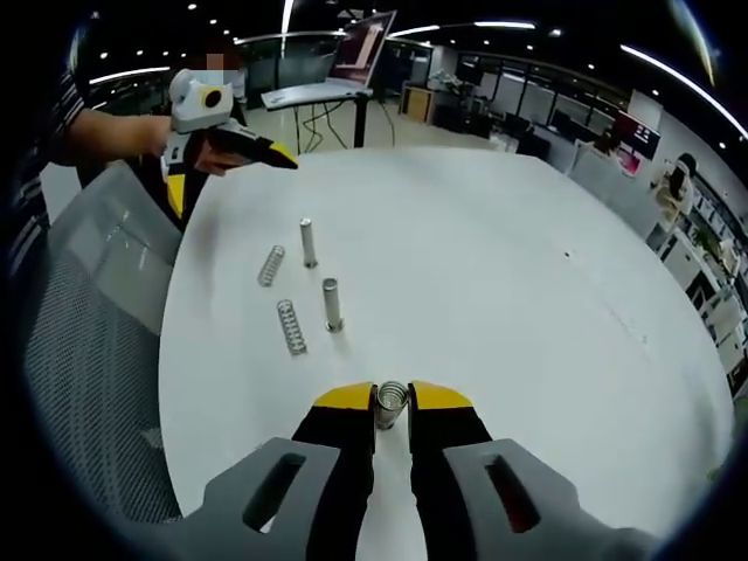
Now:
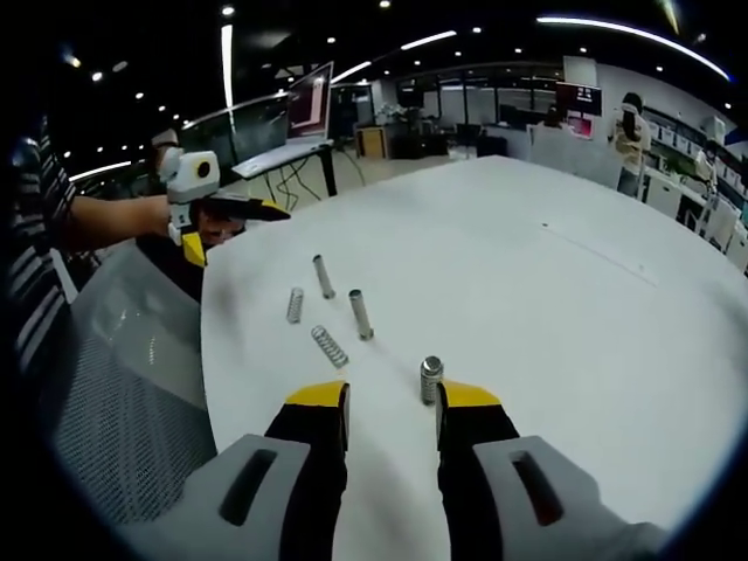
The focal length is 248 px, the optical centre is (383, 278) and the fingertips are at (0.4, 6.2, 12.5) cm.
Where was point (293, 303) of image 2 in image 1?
[271, 262]
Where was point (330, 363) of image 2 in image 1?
[286, 347]
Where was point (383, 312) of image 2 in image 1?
[360, 300]
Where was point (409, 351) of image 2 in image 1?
[375, 357]
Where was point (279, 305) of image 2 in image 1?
[256, 261]
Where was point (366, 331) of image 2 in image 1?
[335, 321]
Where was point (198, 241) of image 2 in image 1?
[181, 184]
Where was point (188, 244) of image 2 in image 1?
[170, 187]
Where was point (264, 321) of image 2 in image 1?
[236, 275]
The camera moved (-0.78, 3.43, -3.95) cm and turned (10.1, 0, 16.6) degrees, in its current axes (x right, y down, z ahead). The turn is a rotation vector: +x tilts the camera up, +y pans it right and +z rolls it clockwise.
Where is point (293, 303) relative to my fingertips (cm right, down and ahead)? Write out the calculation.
Same point in image 1: (271, 262)
Lens distortion: small
With the camera's turn undone = (271, 262) rotated by (-10.1, 0, -16.6) degrees = (276, 339)
Parallax in y = 339 - 303 = 36 px
Pixels from centre = 339 - 278 = 61 px
Depth = (focal length * move down - pixels from centre * move ahead) / parallax = (248 * 3.43 - 61 * (-3.95)) / 36 = (850.64 - (-240.95)) / 36 = 1091.59 / 36 = 30.3 cm
Right of the camera ≈ -11.4 cm
Down from the camera ≈ 3.2 cm
From the fingertips = (right, down, depth) - fingertips = (-11.4, 3.2, 30.3) - (0.4, 6.2, 12.5) = (-11.8, -3.0, 17.8) cm
Would the fingertips close on that exact spot? no
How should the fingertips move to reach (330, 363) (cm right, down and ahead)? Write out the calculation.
Same point in image 1: (286, 347)
Lens distortion: small
With the camera's turn undone = (286, 347) rotated by (-10.1, 0, -16.6) degrees = (311, 424)
Parallax in y = 424 - 363 = 61 px
Pixels from centre = 424 - 278 = 146 px
Depth = (focal length * move down - pixels from centre * move ahead) / parallax = (248 * 3.43 - 146 * (-3.95)) / 61 = (850.64 - (-576.7)) / 61 = 1427.34 / 61 = 23.4 cm
Right of the camera ≈ -5.3 cm
Down from the camera ≈ 8.6 cm
From the fingertips = (right, down, depth) - fingertips = (-5.3, 8.6, 23.4) - (0.4, 6.2, 12.5) = (-5.7, 2.4, 10.9) cm
Would the fingertips close on that exact spot? no
